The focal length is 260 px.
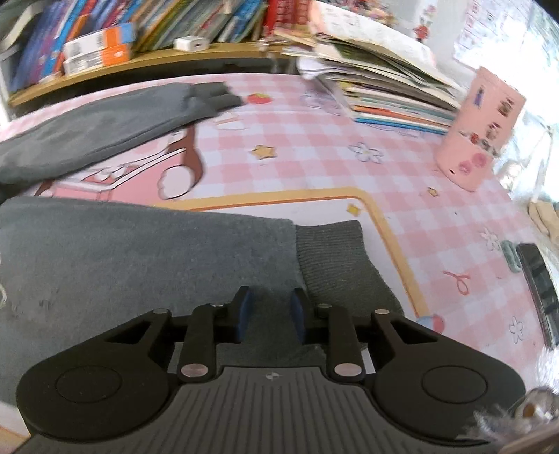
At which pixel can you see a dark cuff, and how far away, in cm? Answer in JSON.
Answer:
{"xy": [217, 98], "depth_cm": 31.8}

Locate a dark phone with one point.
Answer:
(537, 290)

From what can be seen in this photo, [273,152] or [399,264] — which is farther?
[273,152]

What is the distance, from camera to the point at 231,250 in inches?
6.30

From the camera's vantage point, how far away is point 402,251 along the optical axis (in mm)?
210

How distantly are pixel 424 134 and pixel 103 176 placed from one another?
0.467m

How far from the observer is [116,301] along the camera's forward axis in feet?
0.444

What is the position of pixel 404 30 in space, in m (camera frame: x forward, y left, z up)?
(0.389, -0.298, 0.448)

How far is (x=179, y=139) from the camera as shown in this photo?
27.6 centimetres

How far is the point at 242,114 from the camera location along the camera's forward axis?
321mm

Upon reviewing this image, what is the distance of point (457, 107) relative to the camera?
310 mm

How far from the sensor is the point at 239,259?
0.514 ft

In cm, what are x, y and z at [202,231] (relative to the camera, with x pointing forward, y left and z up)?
(16.7, 4.4, 0.1)

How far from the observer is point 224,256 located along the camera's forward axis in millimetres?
157

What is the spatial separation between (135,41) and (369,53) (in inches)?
17.60

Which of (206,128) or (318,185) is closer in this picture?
(318,185)

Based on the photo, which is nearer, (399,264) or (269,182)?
(399,264)

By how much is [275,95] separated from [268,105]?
0.045 meters

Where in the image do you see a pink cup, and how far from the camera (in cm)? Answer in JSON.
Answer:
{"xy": [479, 129], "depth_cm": 22.5}

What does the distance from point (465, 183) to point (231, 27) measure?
0.520 m
